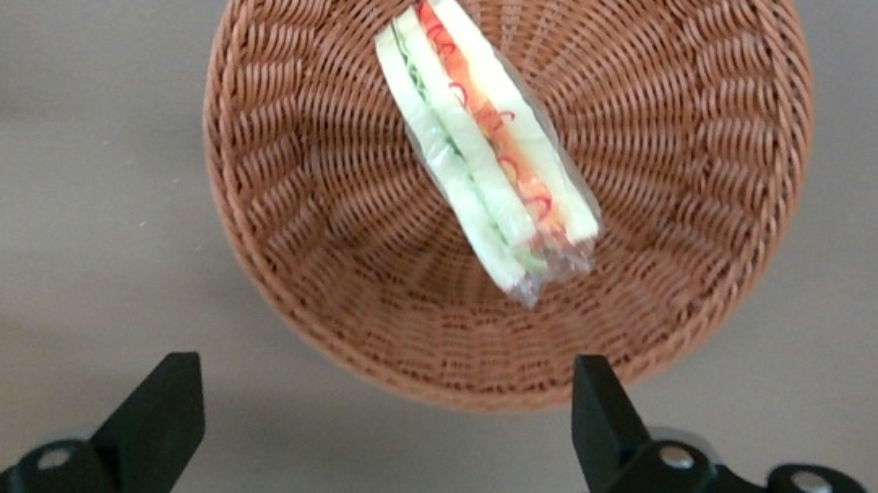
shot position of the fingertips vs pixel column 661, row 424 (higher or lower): higher
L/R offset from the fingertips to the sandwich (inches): 1.2 to the right
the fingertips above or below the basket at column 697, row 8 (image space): below
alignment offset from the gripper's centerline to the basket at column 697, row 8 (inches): 5.6 to the right and 4.0 up
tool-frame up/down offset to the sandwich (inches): 1.7 up
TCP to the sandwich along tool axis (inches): 4.0
